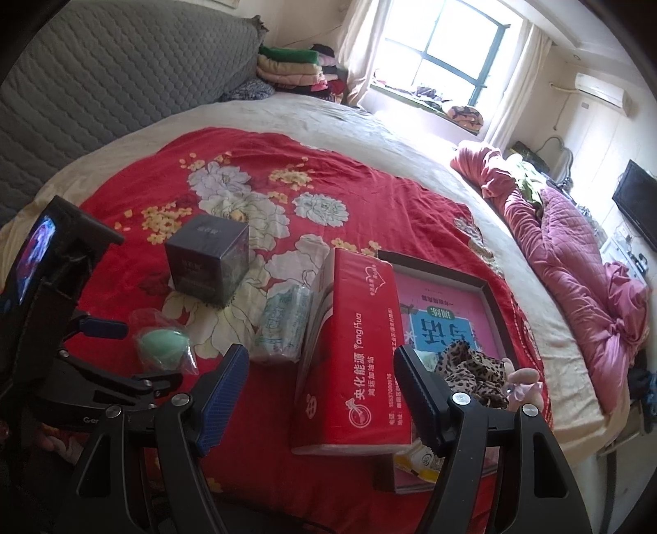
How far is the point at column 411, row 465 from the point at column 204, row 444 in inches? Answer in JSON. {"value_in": 7.7}
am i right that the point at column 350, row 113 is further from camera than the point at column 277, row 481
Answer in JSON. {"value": true}
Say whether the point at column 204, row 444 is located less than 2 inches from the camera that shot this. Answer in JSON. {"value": false}
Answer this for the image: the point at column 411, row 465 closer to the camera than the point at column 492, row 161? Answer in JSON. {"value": true}
